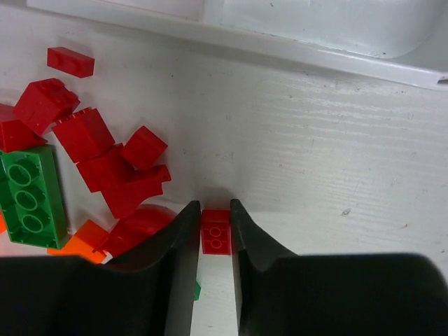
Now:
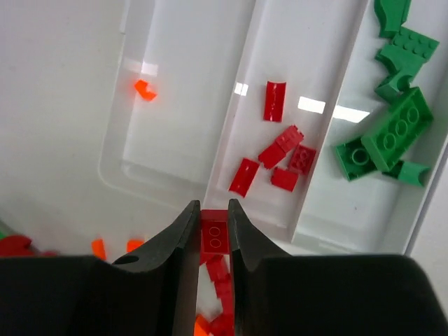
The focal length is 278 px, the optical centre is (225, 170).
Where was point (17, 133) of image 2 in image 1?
out of view
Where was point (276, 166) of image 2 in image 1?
out of view
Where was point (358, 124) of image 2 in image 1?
out of view
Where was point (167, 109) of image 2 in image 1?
out of view
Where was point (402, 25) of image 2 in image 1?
out of view
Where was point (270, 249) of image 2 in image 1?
on the gripper
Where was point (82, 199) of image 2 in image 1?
out of view
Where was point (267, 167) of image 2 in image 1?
out of view
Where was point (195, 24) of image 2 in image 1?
out of view
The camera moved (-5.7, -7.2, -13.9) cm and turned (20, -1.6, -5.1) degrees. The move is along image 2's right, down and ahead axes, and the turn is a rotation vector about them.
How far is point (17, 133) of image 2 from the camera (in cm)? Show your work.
In image 1: out of view, so can't triangulate
Depth ≈ 30.3 cm
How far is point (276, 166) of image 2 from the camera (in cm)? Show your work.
In image 1: out of view, so can't triangulate
Depth ≈ 24.9 cm
